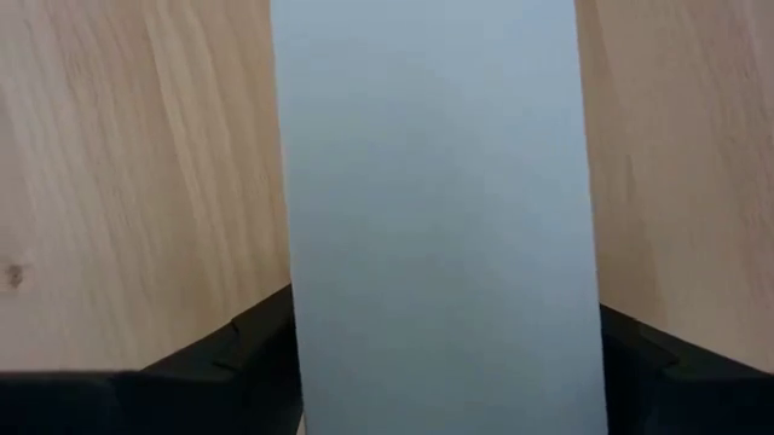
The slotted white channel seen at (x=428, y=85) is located 6.1 cm from the end effector's fingertips.
